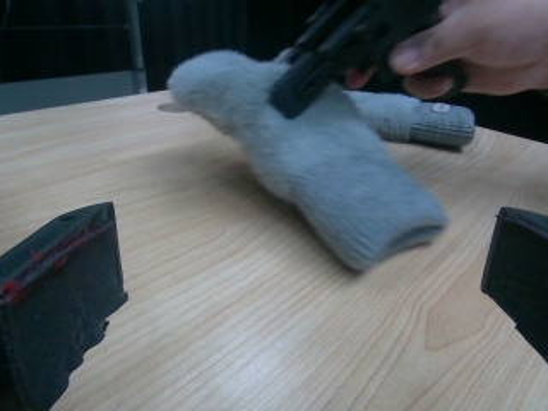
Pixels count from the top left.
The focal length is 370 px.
The spot at pixel (483, 321) further away than the spot at pixel (410, 148)? Return a boolean.
Answer: False
The spot at pixel (107, 149) further away than the spot at pixel (446, 67)? Return a boolean.
Answer: True
The spot at pixel (268, 139) further away than the spot at pixel (110, 168)? Return a boolean.
Answer: False
I need the actual distance from the spot at pixel (268, 139) to the spot at pixel (107, 149), not the on-screen one. [inches] Just the number.
Answer: 7.5
Depth estimate for the spot at pixel (257, 310), please. [inches] Just the number.
Answer: 6.9
